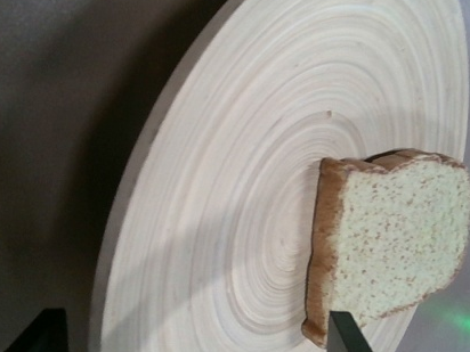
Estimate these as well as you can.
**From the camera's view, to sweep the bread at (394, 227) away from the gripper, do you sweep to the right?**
yes

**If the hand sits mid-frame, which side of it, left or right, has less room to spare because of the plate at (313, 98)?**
right

